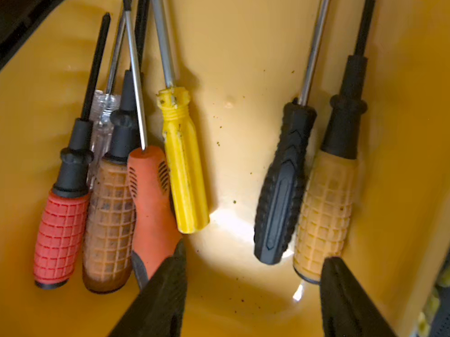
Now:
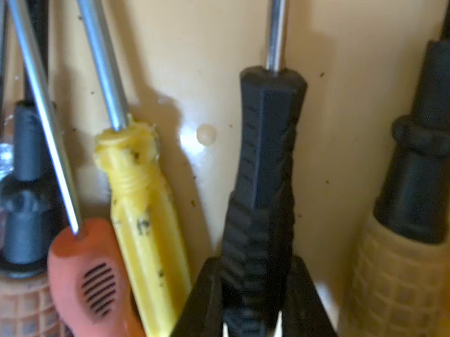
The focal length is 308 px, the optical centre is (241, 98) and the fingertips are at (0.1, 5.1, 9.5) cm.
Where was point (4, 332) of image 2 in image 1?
[106, 193]
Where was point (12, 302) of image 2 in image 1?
[112, 176]
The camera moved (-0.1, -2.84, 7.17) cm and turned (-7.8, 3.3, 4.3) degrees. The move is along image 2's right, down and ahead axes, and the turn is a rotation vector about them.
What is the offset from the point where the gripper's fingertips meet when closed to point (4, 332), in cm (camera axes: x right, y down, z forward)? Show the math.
Same point in image 1: (106, 193)
Lens distortion: small
Corrected for the turn = (106, 193) rotated by (7.8, -3.3, -4.3) degrees = (95, 161)
Shift in y = 161 − 332 = -171 px
Pixels from centre = 161 − 98 = 63 px
Depth = (focal length × move down − pixels from centre × move ahead) ÷ shift = (308 × (-2.84) − 63 × 7.17) ÷ (-171) = (-874.72 − 451.71) ÷ (-171) = -1326.43 ÷ (-171) = 7.8 cm
Right of the camera ≈ -6.1 cm
Down from the camera ≈ 5.6 cm
From the fingertips = (right, down, depth) − fingertips = (-6.1, 5.6, 7.8) − (0.1, 5.1, 9.5) = (-6.2, 0.5, -1.7) cm
Between the fingers? no
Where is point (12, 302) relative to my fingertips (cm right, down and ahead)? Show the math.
Same point in image 1: (112, 176)
Lens distortion: small
Corrected for the turn = (112, 176) rotated by (7.8, -3.3, -4.3) degrees = (99, 144)
Shift in y = 144 − 302 = -158 px
Pixels from centre = 144 − 98 = 46 px
Depth = (focal length × move down − pixels from centre × move ahead) ÷ shift = (308 × (-2.84) − 46 × 7.17) ÷ (-158) = (-874.72 − 329.82) ÷ (-158) = -1204.54 ÷ (-158) = 7.6 cm
Right of the camera ≈ -5.7 cm
Down from the camera ≈ 4.7 cm
From the fingertips = (right, down, depth) − fingertips = (-5.7, 4.7, 7.6) − (0.1, 5.1, 9.5) = (-5.8, -0.4, -1.9) cm
Between the fingers? no
